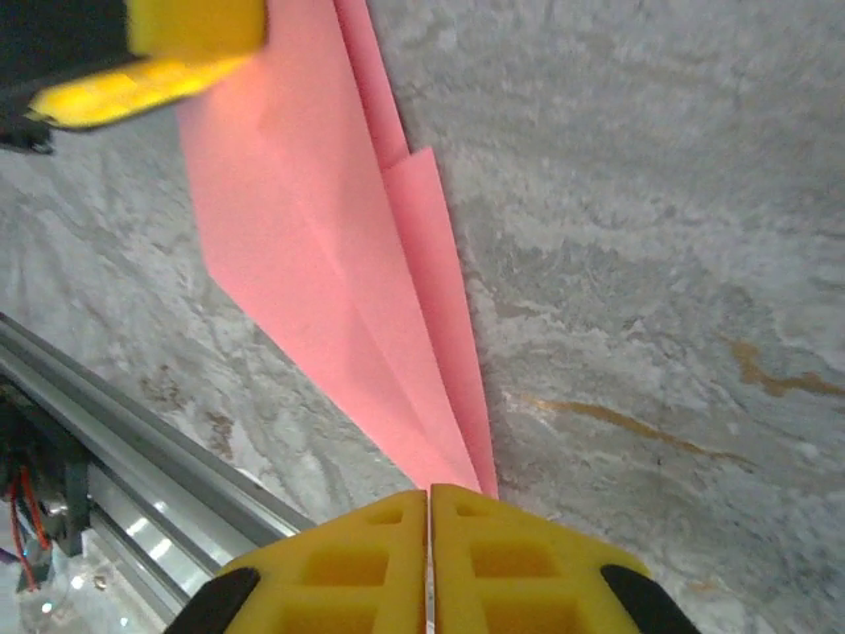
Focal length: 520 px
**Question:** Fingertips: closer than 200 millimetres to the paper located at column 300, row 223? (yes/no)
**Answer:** Yes.

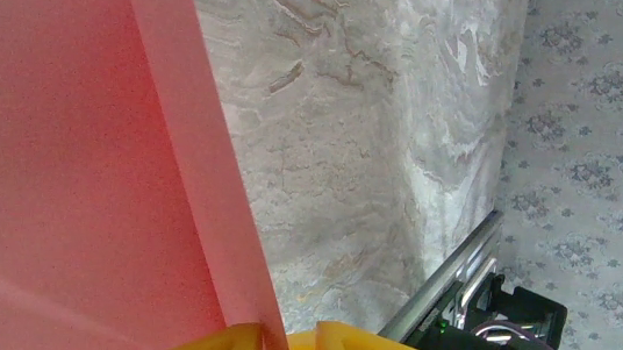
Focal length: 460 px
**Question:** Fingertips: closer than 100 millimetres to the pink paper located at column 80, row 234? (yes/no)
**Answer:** Yes.

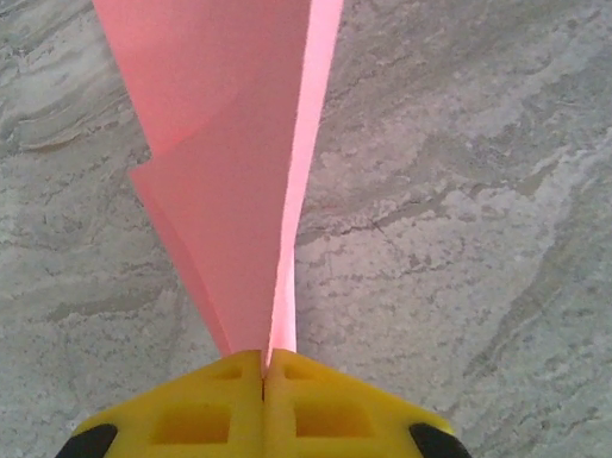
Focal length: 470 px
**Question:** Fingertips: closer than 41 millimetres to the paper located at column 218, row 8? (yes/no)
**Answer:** No.

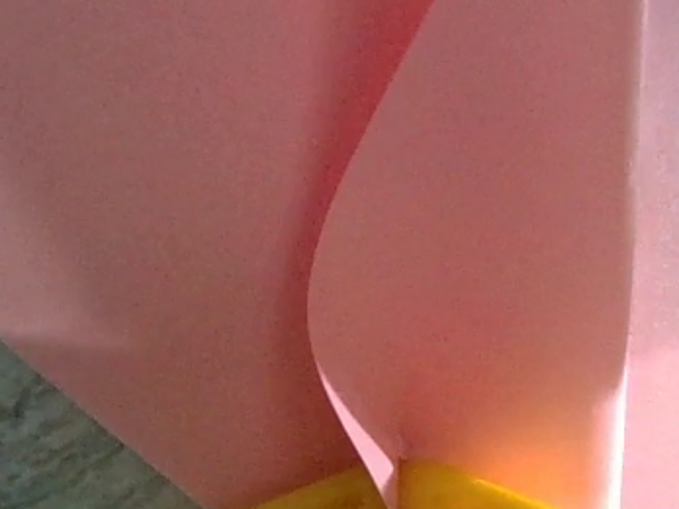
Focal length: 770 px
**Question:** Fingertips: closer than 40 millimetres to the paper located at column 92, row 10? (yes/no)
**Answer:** No.

